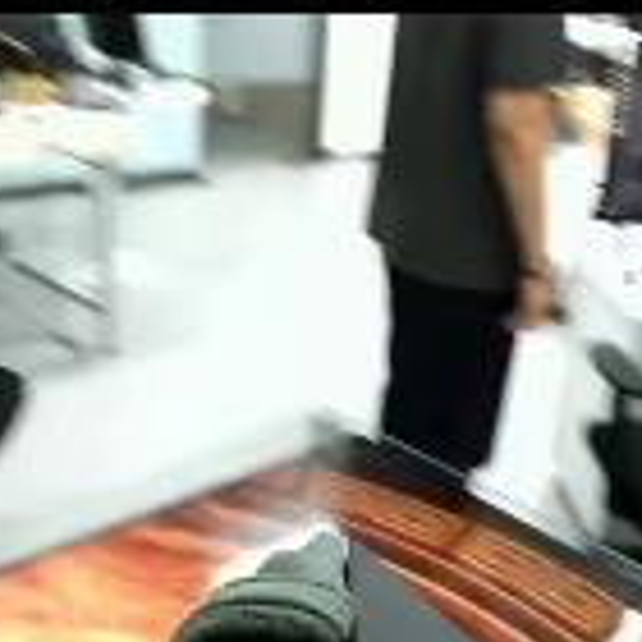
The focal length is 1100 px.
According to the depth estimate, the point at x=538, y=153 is 5.6 feet from the camera.
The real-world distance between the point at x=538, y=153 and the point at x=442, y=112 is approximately 0.6 feet.
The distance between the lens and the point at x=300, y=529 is 4.2 feet.
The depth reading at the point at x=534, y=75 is 5.4 feet.
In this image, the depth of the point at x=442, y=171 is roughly 5.9 feet.
